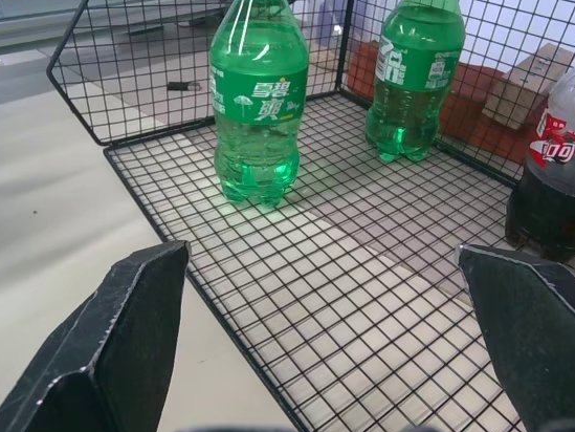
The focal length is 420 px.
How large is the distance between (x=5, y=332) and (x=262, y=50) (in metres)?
0.21

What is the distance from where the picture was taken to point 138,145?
377 millimetres

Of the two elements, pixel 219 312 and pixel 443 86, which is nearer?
pixel 219 312

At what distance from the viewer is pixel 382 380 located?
215 millimetres

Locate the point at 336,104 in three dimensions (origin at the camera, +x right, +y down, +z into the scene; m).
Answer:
(0.056, -0.126, 0.463)

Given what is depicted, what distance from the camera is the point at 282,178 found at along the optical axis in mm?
300

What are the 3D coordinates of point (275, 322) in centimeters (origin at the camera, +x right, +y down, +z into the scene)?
(-0.7, 6.1, 24.0)

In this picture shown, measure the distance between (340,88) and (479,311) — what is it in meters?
0.42

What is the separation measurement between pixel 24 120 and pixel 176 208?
0.22 metres

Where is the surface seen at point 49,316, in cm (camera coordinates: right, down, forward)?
(-13.7, 5.8, 23.7)

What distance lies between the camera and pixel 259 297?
252mm

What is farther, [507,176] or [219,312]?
[507,176]

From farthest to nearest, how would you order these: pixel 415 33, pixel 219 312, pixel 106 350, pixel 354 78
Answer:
pixel 354 78
pixel 415 33
pixel 219 312
pixel 106 350

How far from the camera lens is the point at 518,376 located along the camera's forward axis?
78 millimetres

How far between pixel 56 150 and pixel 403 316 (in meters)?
0.32

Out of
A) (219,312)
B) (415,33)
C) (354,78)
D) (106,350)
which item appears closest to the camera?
(106,350)

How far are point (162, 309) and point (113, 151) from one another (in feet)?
1.05

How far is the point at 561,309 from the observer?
0.221 feet

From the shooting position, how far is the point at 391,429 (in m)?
0.20

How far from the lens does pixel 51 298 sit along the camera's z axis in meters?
0.25

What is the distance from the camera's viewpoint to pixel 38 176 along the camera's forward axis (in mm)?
338

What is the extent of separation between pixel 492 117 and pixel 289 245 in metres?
0.23
